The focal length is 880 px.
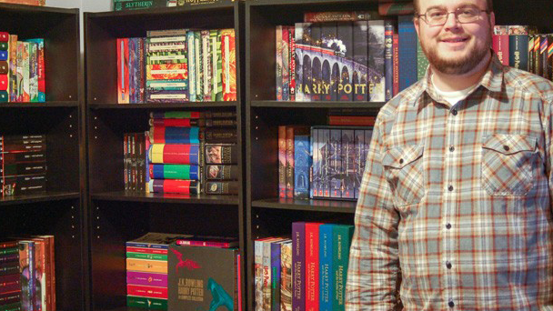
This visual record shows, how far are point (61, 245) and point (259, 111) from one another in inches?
39.7

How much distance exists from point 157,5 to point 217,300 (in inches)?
45.2

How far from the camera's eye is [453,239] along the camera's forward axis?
2099 millimetres

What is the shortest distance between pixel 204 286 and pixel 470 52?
1.62 meters

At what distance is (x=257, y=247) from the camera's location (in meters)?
3.15

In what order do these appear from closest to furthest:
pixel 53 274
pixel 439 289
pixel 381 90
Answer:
pixel 439 289
pixel 381 90
pixel 53 274

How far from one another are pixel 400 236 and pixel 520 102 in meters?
0.44

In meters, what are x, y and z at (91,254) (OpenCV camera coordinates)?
(-0.73, 0.39, 3.47)

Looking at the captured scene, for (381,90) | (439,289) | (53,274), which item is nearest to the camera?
(439,289)

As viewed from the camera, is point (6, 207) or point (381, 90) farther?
point (6, 207)

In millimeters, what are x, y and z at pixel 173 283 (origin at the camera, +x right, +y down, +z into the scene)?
(-400, 496, 3425)

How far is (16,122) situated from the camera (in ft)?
11.8

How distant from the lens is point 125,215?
11.9ft

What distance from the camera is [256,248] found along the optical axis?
3.15m

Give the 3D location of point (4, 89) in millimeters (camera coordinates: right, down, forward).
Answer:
(-1007, -244, 3285)

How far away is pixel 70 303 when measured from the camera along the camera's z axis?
11.4ft

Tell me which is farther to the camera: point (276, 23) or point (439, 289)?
point (276, 23)

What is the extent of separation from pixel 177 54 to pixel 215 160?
427 mm

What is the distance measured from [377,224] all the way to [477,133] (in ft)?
1.16

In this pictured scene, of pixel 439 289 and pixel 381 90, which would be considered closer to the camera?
pixel 439 289

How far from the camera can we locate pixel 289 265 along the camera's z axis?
3.10 m

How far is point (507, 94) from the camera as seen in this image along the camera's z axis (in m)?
2.12

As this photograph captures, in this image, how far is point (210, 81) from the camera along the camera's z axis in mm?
3293
